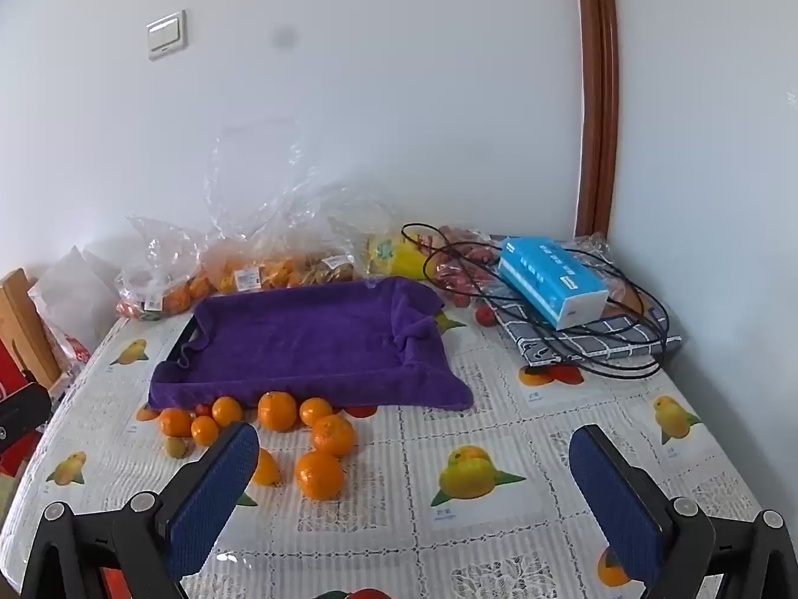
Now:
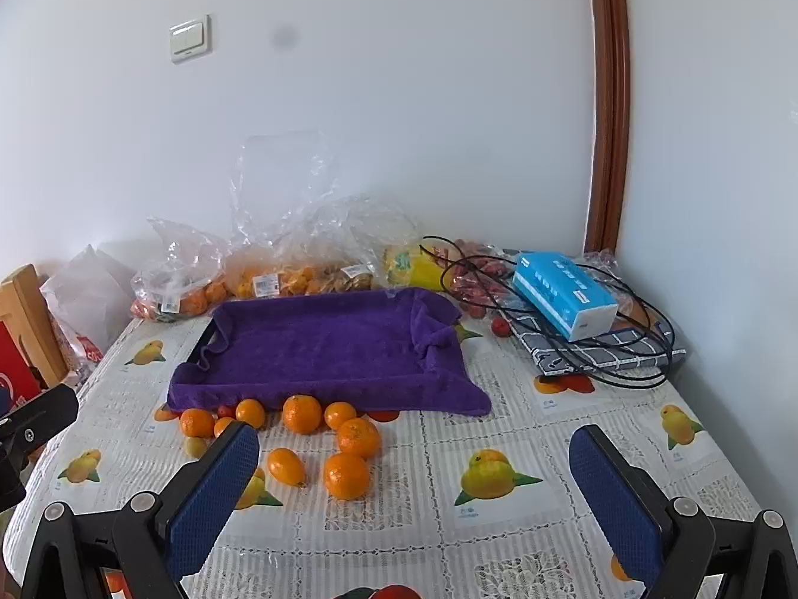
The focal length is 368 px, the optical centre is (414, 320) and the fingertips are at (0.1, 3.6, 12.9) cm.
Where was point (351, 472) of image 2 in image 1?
[323, 472]
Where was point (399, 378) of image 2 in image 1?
[376, 372]
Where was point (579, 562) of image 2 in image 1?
[563, 566]
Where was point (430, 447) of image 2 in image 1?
[408, 444]
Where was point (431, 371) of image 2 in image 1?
[409, 364]
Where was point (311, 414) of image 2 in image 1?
[286, 411]
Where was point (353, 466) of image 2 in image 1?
[325, 466]
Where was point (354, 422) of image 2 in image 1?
[328, 419]
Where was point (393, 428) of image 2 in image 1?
[370, 425]
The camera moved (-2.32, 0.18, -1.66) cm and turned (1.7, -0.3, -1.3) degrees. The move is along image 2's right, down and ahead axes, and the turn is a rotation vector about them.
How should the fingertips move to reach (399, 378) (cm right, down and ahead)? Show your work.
Same point in image 1: (376, 372)
Lens distortion: small
Corrected for the turn = (376, 372) rotated by (-1.7, 0.3, 1.3) degrees = (376, 382)
Parallax in x = 376 - 399 = -23 px
Pixels from centre = 376 - 414 = -38 px
Depth = (focal length × move right - pixels from centre × move ahead) / parallax = (368 × (-2.32) - (-38) × (-1.66)) / (-23) = (-853.76 - 63.08) / (-23) = -916.84 / (-23) = 39.9 cm
Right of the camera = (x - centre x) × depth / focal length = (399 - 414) × 39.9 / 368 = -1.6 cm
Down from the camera = (y - centre y) × depth / focal length = (378 - 320) × 39.9 / 368 = 6.3 cm
Offset = (right, down, depth) - fingertips = (-1.6, 6.3, 39.9) - (0.1, 3.6, 12.9) = (-1.7, 2.7, 27.0) cm
If I closed now, would that point be between the fingertips? no
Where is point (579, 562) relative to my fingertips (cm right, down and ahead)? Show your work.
Same point in image 1: (563, 566)
Lens distortion: too large to triangulate
Depth ≈ 23.5 cm
Right of the camera ≈ 13.7 cm
Down from the camera ≈ 20.2 cm
Offset = (right, down, depth) - fingertips = (13.7, 20.2, 23.5) - (0.1, 3.6, 12.9) = (13.6, 16.6, 10.6) cm
If I closed now, would that point be between the fingertips? no
